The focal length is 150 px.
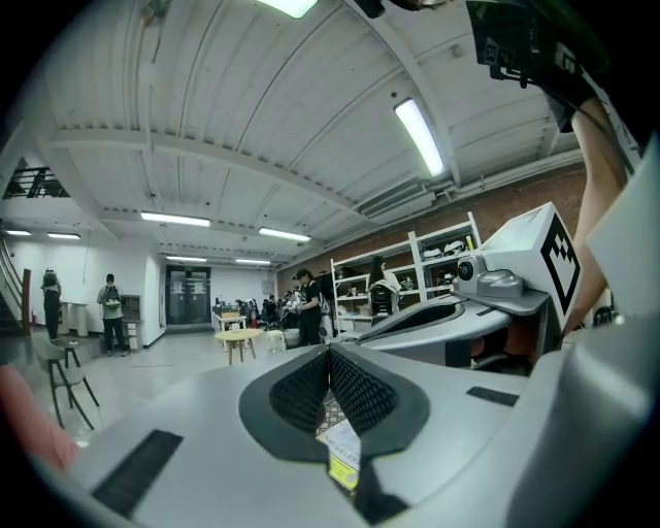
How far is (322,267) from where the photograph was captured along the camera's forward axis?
505.8 centimetres

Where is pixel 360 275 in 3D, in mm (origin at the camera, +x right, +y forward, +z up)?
(714, 3498, -229)

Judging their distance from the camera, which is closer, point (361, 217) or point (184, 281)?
point (361, 217)

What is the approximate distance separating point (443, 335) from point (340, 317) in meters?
3.84

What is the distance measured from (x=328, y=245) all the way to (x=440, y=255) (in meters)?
3.23

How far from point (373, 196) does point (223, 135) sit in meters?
2.63

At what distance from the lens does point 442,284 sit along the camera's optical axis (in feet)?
7.27

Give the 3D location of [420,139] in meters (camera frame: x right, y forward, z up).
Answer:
(1.007, 1.299, 1.397)

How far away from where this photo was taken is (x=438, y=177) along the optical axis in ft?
7.44

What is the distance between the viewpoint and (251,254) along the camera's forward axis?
5103mm

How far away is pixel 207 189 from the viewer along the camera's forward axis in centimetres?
209.6

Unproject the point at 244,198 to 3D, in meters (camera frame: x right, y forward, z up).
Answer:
(-1.565, 2.574, 1.258)

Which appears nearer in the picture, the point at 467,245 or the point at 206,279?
the point at 467,245

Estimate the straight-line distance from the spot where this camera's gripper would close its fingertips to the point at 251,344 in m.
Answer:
2.19

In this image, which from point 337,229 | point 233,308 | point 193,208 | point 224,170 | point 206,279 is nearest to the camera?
point 224,170

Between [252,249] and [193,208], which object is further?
[252,249]

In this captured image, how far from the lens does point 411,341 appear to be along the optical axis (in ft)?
0.26

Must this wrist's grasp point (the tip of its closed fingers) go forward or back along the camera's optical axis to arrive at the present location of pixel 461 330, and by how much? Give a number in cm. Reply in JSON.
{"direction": "back", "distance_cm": 4.0}

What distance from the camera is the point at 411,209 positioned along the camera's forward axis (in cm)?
297.1

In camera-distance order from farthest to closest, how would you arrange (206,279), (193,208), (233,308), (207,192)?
(206,279) > (233,308) > (193,208) > (207,192)

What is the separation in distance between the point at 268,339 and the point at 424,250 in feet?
12.03

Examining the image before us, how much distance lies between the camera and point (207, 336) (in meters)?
3.94

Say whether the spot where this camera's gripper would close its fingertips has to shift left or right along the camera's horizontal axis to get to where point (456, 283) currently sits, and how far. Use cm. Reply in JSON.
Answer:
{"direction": "right", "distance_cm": 11.6}

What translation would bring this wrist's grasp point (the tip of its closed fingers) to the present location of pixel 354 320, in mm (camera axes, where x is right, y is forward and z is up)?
(628, 3682, -1322)

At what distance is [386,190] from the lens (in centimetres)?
271.8

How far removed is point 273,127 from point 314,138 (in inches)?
20.01

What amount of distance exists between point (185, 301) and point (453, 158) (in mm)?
8048
